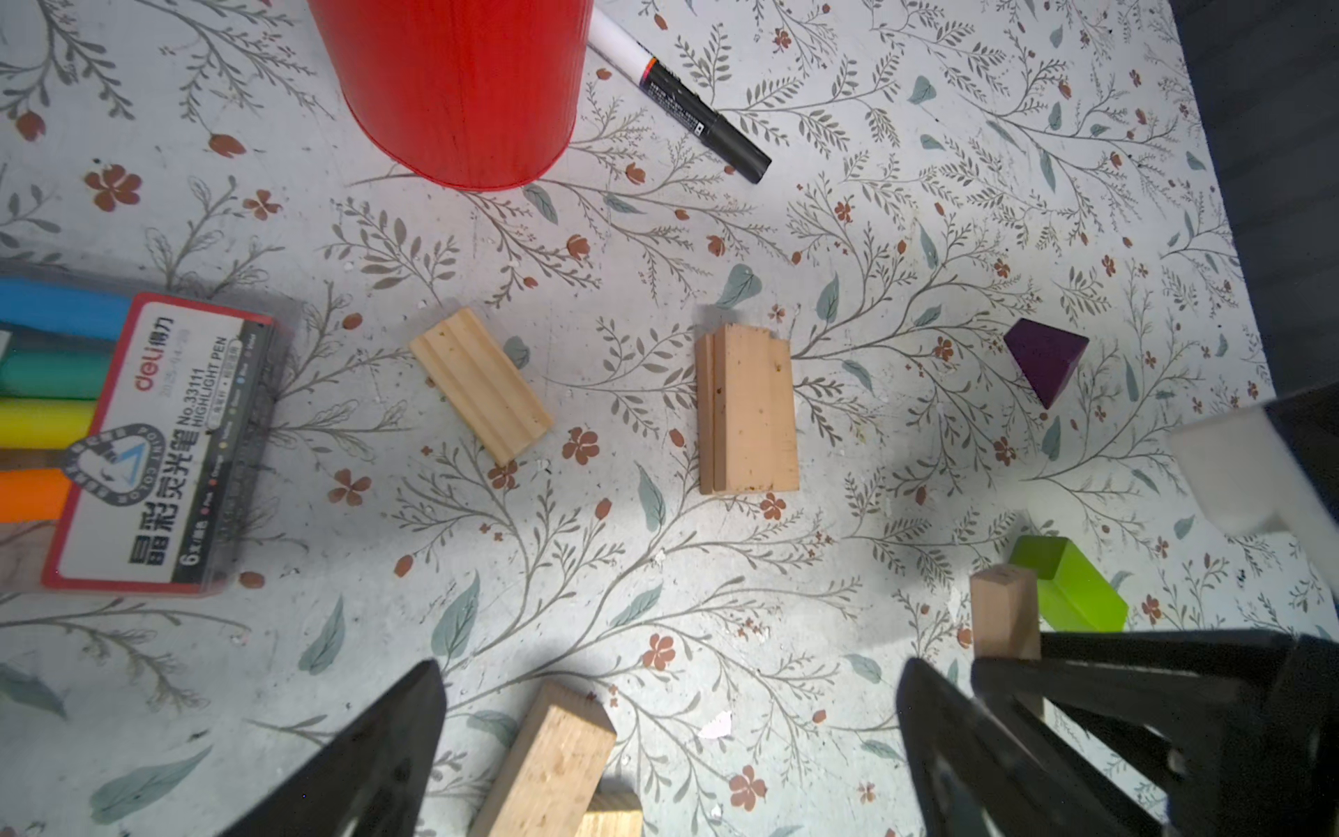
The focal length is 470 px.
1. In this image, is the grooved block located at <478, 384> narrower than 5.4 centimetres?
yes
2. Can you tell me which is farther away, the purple block located at <1045, 359> or the grooved block located at <478, 384>?
the purple block
3. What is the true 3D distance from the highlighter pack located at <145, 443> to the grooved block located at <478, 384>? Roughly is fine.
roughly 10 centimetres
4. Longest visible extent of the grooved block located at <478, 384>? Roughly is fine.
roughly 6 centimetres
